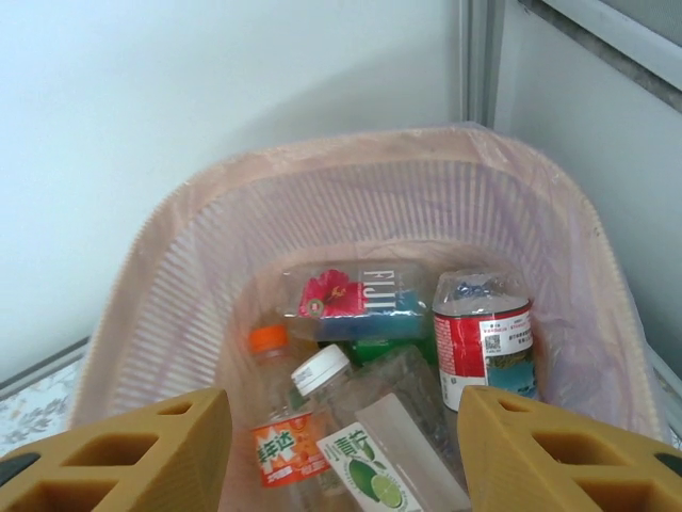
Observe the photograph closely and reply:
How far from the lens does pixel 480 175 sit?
23.5 centimetres

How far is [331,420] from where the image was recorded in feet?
0.950

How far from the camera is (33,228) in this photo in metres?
0.457

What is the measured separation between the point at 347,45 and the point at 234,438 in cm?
39.7

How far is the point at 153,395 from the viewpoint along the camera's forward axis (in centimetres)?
25.2

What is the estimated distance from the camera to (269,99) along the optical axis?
459 millimetres

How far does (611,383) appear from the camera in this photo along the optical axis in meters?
0.166

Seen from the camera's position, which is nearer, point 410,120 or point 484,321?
point 484,321

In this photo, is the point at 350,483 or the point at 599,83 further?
the point at 599,83

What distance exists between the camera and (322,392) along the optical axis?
0.952 ft

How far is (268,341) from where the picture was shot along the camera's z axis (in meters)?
0.338

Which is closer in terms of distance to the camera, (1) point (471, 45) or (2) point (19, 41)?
(2) point (19, 41)

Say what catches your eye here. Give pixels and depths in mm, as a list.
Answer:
- bin (352, 161): 249 mm
- Fiji bottle (357, 293): 319 mm

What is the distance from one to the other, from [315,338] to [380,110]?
32.8 cm

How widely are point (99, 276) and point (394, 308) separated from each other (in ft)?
1.418

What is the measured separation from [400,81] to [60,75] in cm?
35.5

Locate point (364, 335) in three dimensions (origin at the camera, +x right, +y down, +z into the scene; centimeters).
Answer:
(1.8, 6.4, 33.7)

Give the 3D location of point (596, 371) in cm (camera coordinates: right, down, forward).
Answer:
(10.9, 5.0, 17.8)
